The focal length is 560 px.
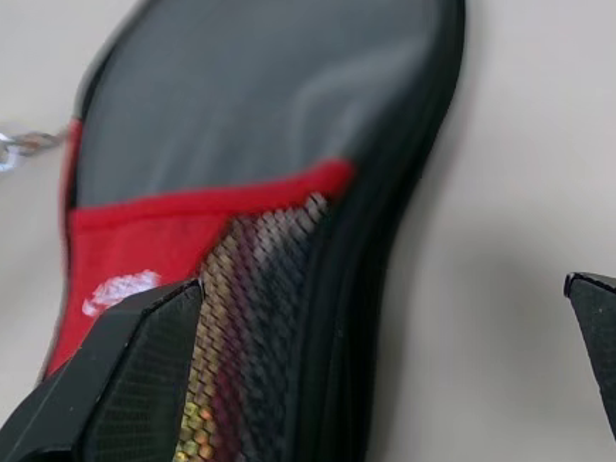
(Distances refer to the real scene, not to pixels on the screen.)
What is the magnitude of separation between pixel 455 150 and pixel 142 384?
0.418 feet

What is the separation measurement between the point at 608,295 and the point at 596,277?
0.036ft

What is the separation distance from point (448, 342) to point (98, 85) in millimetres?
203

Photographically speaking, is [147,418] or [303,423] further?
[303,423]

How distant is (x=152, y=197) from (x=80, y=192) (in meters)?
0.056

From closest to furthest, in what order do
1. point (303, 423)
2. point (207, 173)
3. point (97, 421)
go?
1. point (97, 421)
2. point (303, 423)
3. point (207, 173)

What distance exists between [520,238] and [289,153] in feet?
0.262

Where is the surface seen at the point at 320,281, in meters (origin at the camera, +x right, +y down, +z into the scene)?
(0.003, 0.014, 0.150)

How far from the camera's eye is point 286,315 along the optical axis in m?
0.148

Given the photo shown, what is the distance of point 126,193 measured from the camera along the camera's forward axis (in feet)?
0.721

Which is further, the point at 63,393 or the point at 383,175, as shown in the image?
the point at 383,175

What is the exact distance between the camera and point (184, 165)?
0.694 ft

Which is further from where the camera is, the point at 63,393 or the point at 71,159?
the point at 71,159

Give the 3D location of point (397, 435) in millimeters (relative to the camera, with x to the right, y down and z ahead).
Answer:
(23, 52, 139)

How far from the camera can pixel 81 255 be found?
0.668ft

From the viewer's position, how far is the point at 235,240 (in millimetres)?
165

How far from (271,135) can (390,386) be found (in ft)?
0.319

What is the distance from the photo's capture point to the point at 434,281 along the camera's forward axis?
6.07 inches

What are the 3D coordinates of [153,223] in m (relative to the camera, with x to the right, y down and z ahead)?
(-0.051, -0.002, 0.186)

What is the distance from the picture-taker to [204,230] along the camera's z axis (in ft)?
0.564

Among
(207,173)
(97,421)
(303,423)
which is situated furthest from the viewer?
(207,173)

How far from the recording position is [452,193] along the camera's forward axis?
0.544 ft

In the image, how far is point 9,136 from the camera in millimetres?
309
